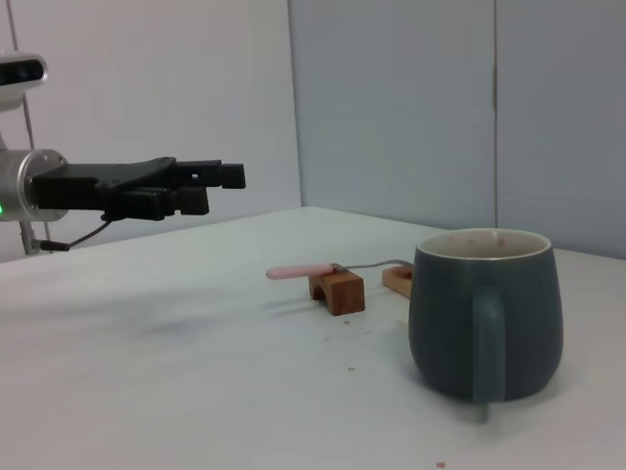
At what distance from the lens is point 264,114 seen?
100.6 centimetres

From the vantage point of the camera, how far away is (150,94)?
35.47 inches

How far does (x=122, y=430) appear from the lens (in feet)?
1.194

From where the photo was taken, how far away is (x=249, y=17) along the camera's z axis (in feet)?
3.170

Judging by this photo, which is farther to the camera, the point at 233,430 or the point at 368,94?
the point at 368,94

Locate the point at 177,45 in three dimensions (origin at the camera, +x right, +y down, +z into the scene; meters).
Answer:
(-0.197, -0.275, 0.911)

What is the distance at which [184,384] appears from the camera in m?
0.417

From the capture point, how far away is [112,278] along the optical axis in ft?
2.304

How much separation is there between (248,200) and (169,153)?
0.500ft

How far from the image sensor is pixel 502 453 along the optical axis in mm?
314

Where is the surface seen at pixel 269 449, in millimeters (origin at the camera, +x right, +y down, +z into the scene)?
(-23, 115, 332)

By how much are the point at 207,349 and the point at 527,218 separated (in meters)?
0.417

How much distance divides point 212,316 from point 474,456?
291 mm

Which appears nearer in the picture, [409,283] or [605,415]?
[605,415]

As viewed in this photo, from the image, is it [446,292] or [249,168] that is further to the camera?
[249,168]

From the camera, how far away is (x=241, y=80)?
0.975m

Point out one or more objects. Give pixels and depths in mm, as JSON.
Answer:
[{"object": "spoon", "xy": [307, 270], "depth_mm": 542}]

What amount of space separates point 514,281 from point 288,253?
1.433 feet
